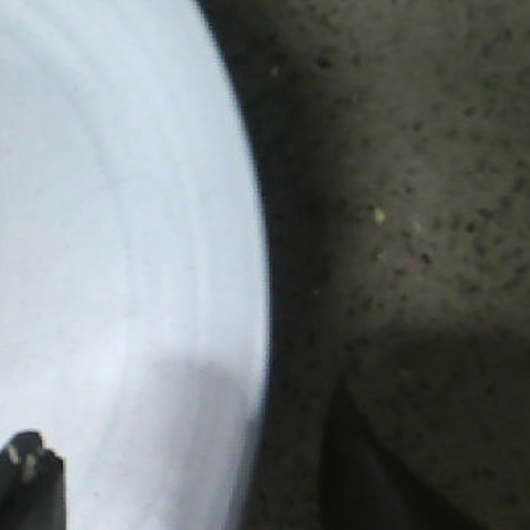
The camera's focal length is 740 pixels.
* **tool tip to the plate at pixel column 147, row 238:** 57 millimeters
